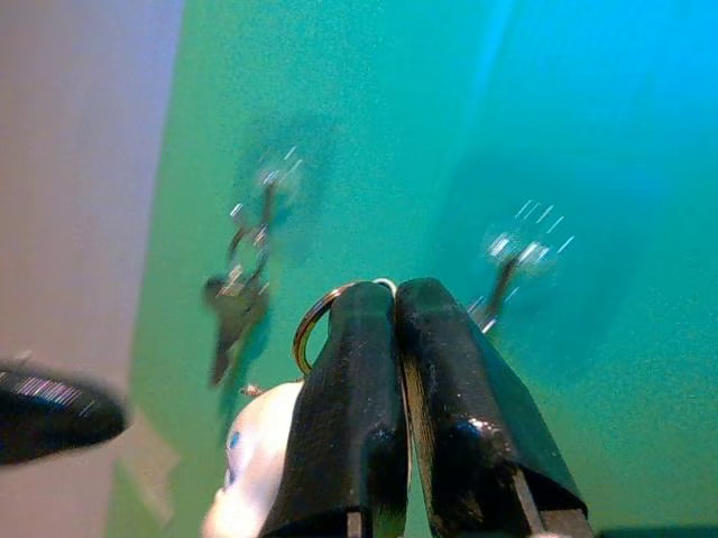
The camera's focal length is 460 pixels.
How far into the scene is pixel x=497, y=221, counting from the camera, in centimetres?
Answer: Pixel x=497, y=221 sits about 12.7 centimetres away.
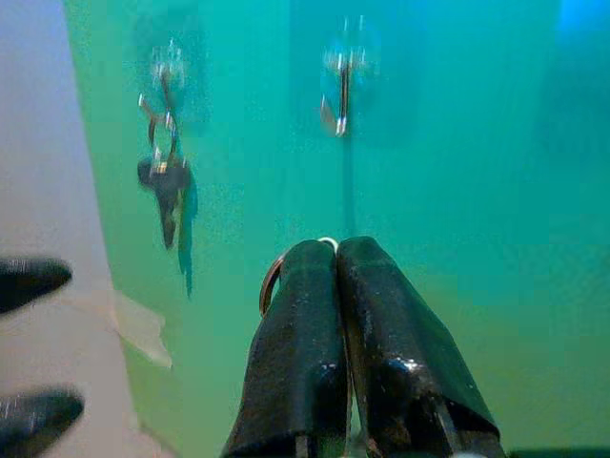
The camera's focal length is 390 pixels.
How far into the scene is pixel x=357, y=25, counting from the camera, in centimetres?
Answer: Pixel x=357, y=25 sits about 12.7 centimetres away.
